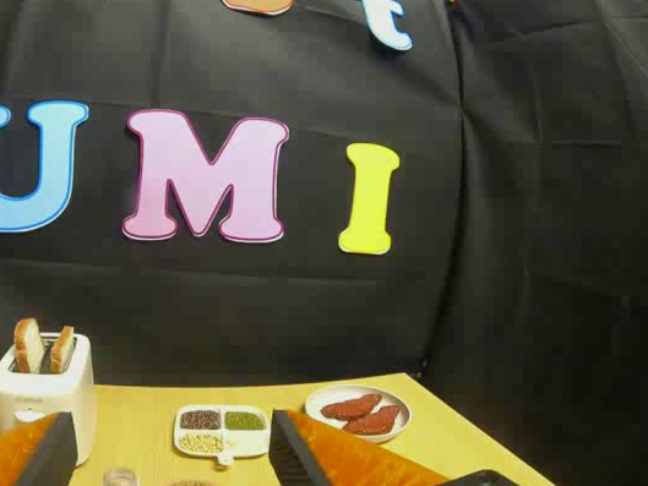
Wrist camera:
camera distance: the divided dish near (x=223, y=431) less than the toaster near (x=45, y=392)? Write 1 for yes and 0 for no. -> 0
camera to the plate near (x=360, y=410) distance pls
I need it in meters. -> roughly 0.676m
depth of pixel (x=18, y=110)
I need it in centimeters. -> roughly 58.9cm
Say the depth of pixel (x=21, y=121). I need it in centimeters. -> roughly 59.4cm
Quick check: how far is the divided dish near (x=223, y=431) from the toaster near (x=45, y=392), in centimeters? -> roughly 31.1cm
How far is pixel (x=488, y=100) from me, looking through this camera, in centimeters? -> roughly 119.2cm
